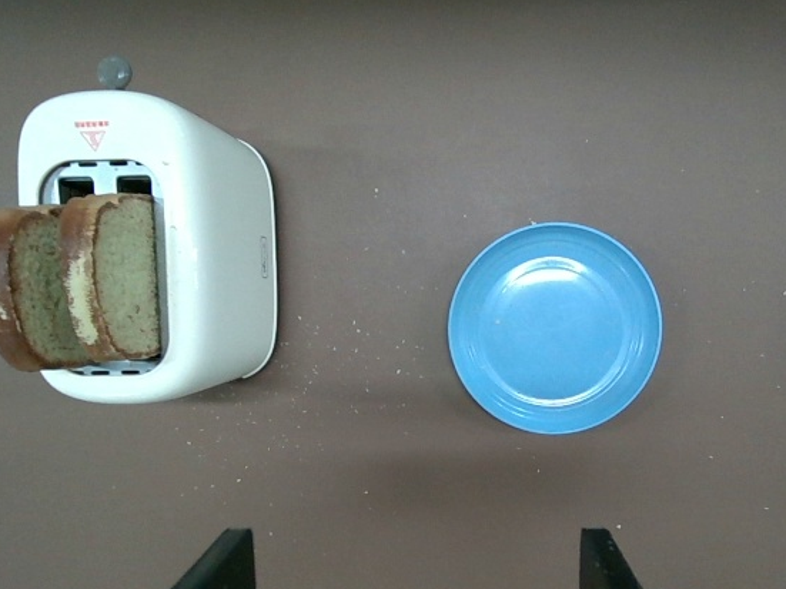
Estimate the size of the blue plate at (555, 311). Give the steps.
Physical size ~ 19.9 cm
Opposite edges: (448, 328), (661, 328)
Size in pixels = 661 - 448 = 213 px
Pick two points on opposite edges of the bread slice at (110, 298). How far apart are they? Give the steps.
Physical size ~ 9.8 cm
Opposite edges: (105, 196), (114, 360)
Size in pixels = sqrt((114 - 105)**2 + (360 - 196)**2) = 164 px
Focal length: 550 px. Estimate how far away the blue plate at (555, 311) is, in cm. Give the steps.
Distance = focal length * physical size / size in pixels = 550 * 19.9 / 213 = 51.4 cm
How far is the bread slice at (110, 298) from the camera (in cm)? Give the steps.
Distance = focal length * physical size / size in pixels = 550 * 9.8 / 164 = 32.9 cm
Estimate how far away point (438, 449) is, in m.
0.553
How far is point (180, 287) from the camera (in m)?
0.382
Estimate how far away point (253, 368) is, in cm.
51.6
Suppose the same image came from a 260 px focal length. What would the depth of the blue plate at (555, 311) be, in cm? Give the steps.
Distance = focal length * physical size / size in pixels = 260 * 19.9 / 213 = 24.3 cm
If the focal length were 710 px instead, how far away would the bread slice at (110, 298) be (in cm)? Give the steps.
Distance = focal length * physical size / size in pixels = 710 * 9.8 / 164 = 42.4 cm
